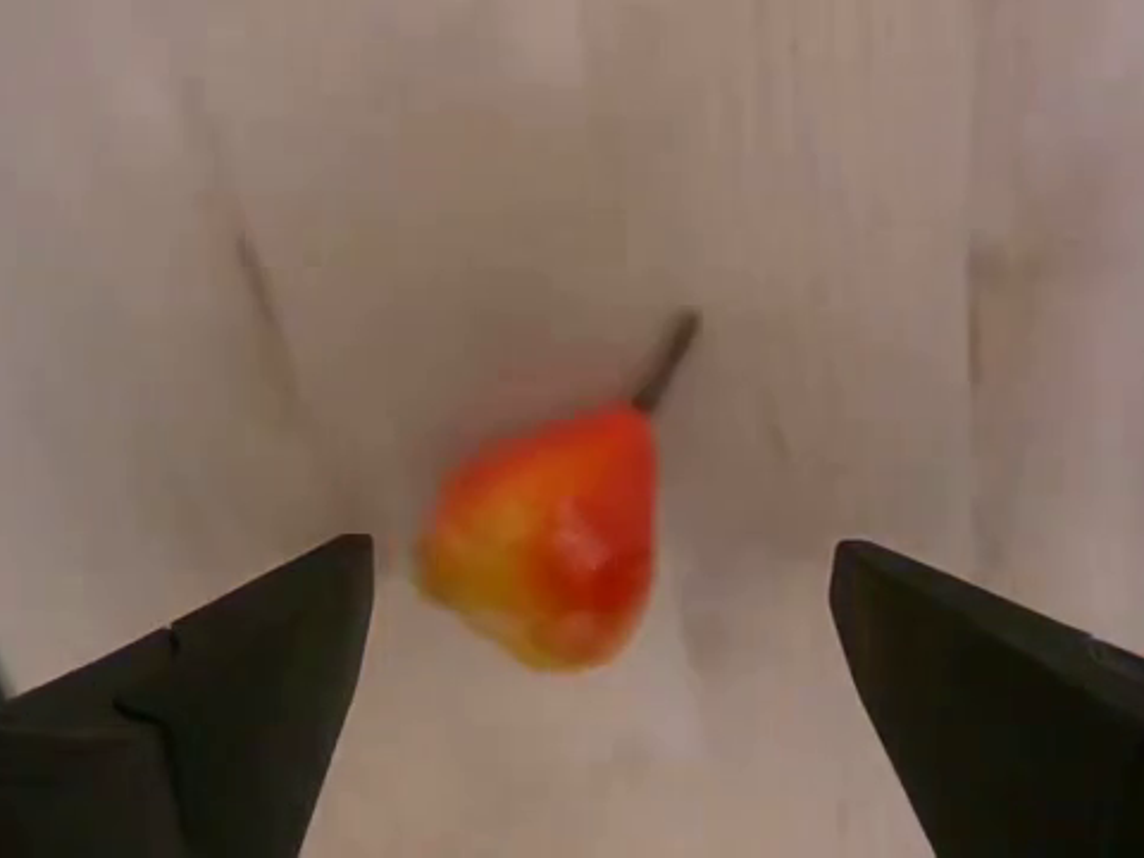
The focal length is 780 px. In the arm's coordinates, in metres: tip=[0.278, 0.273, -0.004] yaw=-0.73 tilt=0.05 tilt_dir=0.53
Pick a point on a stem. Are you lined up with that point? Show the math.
Stem: pixel (668, 361)
Going straight down, the gripper lands at: (619, 565)
Offset right in the picture ~ 0.006 m
Offset up in the picture ~ 0.028 m
Picture right, in the arm's axes = (cos(yaw), sin(yaw)) = (cos(-0.73), sin(-0.73)) = (0.745, -0.667)
Picture up, in the arm's axes = (-sin(yaw), cos(yaw)) = (0.667, 0.745)
Move = offset right * picture right + offset up * picture up = 0.006 * (0.745, -0.667) + 0.028 * (0.667, 0.745) = (0.023, 0.017) m
Target = tip + move = (0.278, 0.273) + (0.023, 0.017) = (0.301, 0.290) m
Distance to move = sqrt(0.023**2 + 0.017**2) = 0.029 m
Lined up (within 0.02 m)? 0.029 >= 0.02, so no
